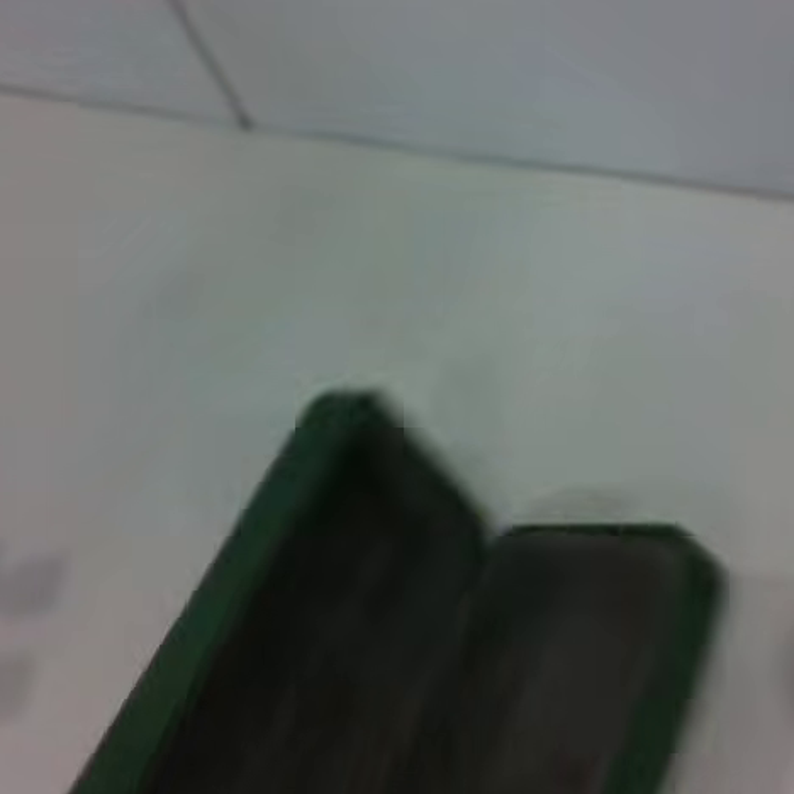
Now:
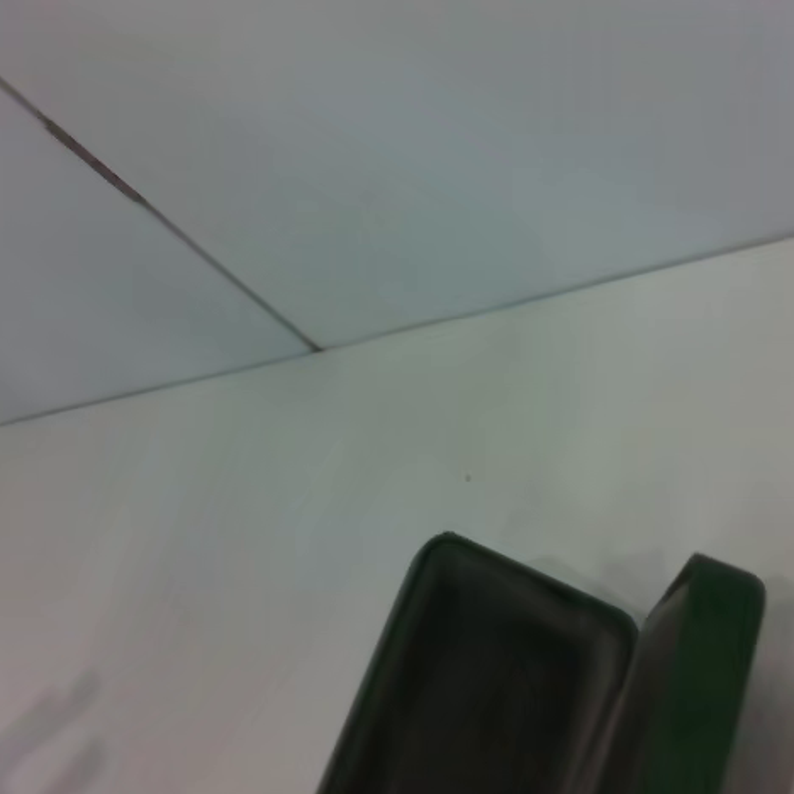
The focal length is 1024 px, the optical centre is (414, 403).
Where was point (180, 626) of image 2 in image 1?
[2, 372]
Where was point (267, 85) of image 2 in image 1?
out of view
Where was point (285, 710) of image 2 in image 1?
[100, 496]
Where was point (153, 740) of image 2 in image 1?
out of view
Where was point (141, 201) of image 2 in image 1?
out of view
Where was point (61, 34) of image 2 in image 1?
out of view
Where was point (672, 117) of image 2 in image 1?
[714, 44]
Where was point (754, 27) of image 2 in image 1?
out of view
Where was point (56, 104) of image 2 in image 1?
out of view
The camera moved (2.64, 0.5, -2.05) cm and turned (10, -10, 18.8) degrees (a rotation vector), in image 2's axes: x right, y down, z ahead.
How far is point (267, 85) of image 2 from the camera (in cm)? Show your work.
Match in image 1: out of view, so can't triangulate
Depth ~ 33.3 cm
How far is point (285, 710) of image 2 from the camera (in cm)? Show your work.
Match in image 1: (100, 496)
Lens distortion: small
Corrected for the turn = (100, 496) rotated by (-10, 10, -18.8) degrees = (352, 741)
Parallax in x = 352 - 285 = 67 px
Pixels from centre = 352 - 414 = -62 px
Depth = (focal length * move right - pixels from centre * move ahead) / parallax = (1024 * 2.64 - (-62) * (-2.05)) / 67 = (2703.36 - 127.1) / 67 = 2576.26 / 67 = 38.5 cm
